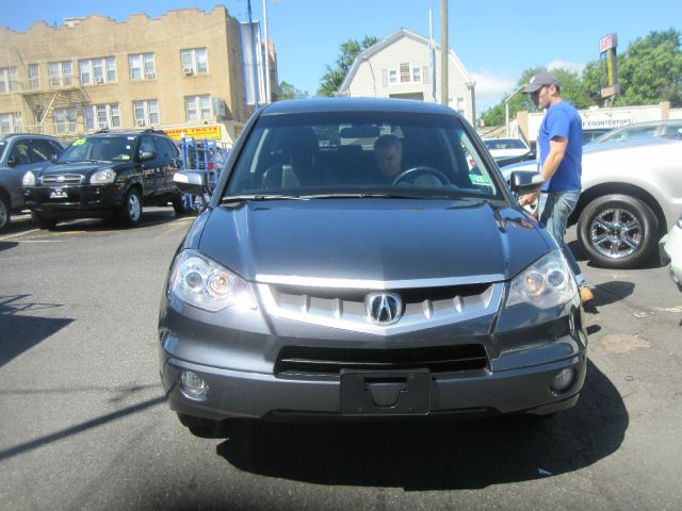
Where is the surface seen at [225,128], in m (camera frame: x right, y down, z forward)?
(-7.10, -7.82, 38.97)

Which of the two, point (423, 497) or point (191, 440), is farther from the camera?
point (191, 440)

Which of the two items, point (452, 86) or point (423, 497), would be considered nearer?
point (423, 497)

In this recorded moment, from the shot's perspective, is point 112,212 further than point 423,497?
Yes

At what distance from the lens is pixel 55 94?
41.3 metres

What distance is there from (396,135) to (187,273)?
1.84 meters

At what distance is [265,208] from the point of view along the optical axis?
3209 millimetres

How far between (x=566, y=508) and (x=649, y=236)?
4.79 meters

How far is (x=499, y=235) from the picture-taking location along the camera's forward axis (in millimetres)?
2850

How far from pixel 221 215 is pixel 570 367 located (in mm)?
1759

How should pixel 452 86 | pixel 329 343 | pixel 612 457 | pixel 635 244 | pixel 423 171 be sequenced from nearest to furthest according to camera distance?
pixel 329 343 → pixel 612 457 → pixel 423 171 → pixel 635 244 → pixel 452 86

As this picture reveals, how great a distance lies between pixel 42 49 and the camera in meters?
41.6

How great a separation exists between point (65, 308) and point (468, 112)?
48.0m

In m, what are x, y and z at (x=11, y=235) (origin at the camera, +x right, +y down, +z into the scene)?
(-5.91, -0.35, 11.37)

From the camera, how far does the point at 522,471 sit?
2816 mm

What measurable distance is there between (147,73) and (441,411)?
42.2 meters

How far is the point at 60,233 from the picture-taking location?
1131 centimetres

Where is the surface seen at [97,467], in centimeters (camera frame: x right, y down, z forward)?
(-110, 96, 288)

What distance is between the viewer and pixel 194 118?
4056 centimetres

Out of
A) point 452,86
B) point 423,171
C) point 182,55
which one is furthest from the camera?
point 452,86

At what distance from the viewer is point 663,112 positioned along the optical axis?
42.3m

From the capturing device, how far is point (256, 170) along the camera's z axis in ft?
12.4

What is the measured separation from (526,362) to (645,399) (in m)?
1.51
